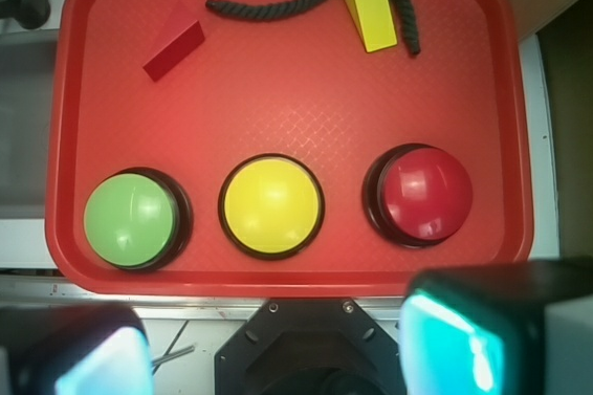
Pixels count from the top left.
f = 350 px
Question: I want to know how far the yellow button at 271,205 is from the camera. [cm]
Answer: 26.2 centimeters

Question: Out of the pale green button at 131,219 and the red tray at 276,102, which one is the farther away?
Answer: the red tray

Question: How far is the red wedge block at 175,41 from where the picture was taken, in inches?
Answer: 11.0 inches

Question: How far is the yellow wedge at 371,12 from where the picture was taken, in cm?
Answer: 29.3 centimeters

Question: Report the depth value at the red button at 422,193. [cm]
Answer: 26.8 centimeters

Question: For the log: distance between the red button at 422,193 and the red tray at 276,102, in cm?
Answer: 14.4 centimeters

